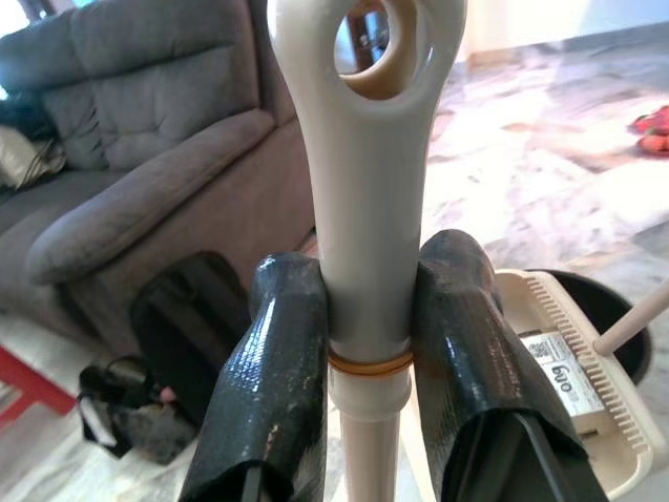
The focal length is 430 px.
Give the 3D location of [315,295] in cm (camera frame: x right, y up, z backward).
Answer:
(-0.3, -0.8, -8.0)

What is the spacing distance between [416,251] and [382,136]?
29mm

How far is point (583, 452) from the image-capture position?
7.7cm

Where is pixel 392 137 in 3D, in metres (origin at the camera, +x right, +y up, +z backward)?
(0.009, 0.018, -0.067)

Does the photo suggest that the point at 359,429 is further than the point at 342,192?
Yes

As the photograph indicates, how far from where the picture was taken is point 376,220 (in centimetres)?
7.5

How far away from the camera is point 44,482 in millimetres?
1057

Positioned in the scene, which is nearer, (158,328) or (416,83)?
(416,83)

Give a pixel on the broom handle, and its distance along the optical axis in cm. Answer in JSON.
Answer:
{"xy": [367, 157], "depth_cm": 6.9}

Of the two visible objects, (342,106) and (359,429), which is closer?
(342,106)

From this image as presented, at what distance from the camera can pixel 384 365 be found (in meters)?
0.096

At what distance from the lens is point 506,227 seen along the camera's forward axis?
1356mm

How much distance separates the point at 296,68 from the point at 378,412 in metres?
0.080

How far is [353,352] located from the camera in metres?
0.095

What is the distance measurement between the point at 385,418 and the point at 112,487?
45.38 inches

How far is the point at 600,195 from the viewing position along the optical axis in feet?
4.429

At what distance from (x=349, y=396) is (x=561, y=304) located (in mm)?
442

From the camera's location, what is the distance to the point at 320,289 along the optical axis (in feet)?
0.276
